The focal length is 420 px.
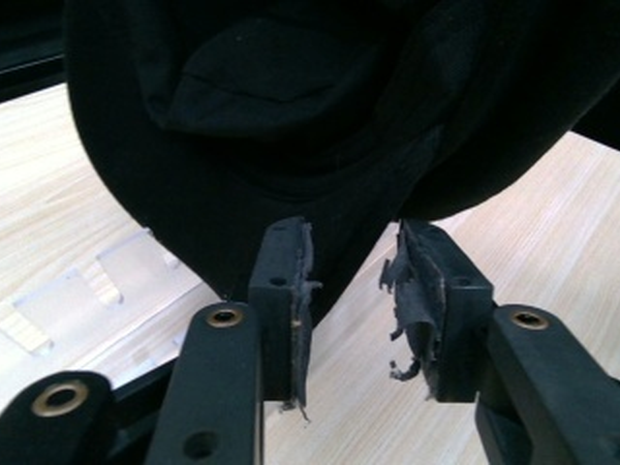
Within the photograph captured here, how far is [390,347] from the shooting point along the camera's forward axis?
0.828ft

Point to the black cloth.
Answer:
[295,117]

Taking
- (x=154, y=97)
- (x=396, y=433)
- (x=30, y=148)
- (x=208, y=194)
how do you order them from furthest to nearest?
(x=30, y=148) > (x=396, y=433) > (x=208, y=194) > (x=154, y=97)

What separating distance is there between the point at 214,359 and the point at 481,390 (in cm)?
4.9

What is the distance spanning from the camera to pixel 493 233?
0.322 m

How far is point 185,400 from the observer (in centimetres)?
5.4

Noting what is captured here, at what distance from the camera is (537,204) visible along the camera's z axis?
348mm

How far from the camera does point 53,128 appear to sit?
0.399m

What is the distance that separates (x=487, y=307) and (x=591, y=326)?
248mm

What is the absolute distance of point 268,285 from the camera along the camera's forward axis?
0.250 ft

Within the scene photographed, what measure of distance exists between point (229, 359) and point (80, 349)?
19.8 centimetres

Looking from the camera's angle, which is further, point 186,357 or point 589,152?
point 589,152

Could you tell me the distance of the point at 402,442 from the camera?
215mm

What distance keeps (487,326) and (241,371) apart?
1.78 inches

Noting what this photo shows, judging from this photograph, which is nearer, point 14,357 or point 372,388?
point 14,357

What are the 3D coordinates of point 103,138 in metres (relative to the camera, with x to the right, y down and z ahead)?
(-0.088, -0.040, 0.180)

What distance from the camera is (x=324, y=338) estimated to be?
0.255m

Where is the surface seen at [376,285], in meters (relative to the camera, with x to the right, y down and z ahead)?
(0.045, 0.036, 0.284)
